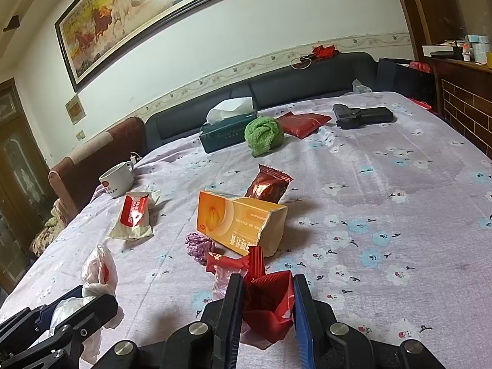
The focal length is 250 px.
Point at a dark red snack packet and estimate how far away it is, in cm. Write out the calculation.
Pixel: (270, 183)
Edge pixels: (254, 179), (283, 193)
Apparent size = √((283 - 254)² + (193 - 179)²) = 32 px
True size ≈ 3.5 cm
Distance from the camera = focal length · true size / apparent size = 250 · 3.5 / 32 = 27.3 cm
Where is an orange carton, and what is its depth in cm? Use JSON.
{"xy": [239, 223], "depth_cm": 22.9}
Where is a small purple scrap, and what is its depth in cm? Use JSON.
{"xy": [199, 245], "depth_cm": 23.6}
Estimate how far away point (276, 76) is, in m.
1.415
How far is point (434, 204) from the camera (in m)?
0.203
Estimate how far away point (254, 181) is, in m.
0.264
